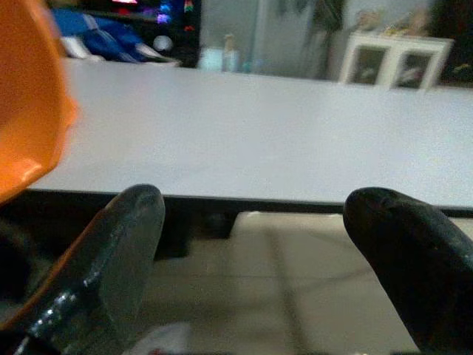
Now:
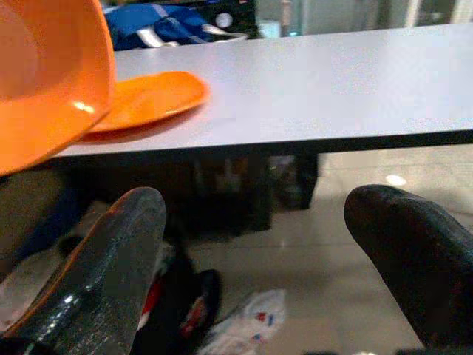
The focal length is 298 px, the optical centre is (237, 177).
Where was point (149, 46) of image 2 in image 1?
[73, 56]
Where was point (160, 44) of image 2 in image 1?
[86, 56]
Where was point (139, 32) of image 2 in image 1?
[63, 39]
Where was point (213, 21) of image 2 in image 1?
[151, 42]
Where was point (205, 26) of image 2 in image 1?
[139, 45]
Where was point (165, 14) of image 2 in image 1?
[96, 26]
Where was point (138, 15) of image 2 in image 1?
[66, 22]
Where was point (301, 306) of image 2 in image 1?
[200, 342]
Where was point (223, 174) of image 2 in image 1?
hidden
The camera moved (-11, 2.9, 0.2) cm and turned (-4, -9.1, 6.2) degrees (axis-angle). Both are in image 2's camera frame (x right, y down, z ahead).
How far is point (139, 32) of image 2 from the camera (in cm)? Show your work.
In image 1: (63, 39)
Lens distortion: small
Without the rotation = (63, 39) rotated by (4, 9.1, -6.2) degrees = (103, 42)
Parallax in x = 103 - 139 = -36 px
Pixels from centre = 103 - 237 = -134 px
Depth = (focal length × move right - pixels from centre × move ahead) / parallax = (298 × (-11) - (-134) × 0.2) / (-36) = (-3278 - (-26.8)) / (-36) = -3251.2 / (-36) = 90.3 cm
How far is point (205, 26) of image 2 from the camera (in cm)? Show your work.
In image 1: (139, 45)
Lens distortion: small
Without the rotation = (139, 45) rotated by (4, 9.1, -6.2) degrees = (172, 34)
Parallax in x = 172 - 205 = -33 px
Pixels from centre = 172 - 237 = -65 px
Depth = (focal length × move right - pixels from centre × move ahead) / parallax = (298 × (-11) - (-65) × 0.2) / (-33) = (-3278 - (-13)) / (-33) = -3265 / (-33) = 98.9 cm
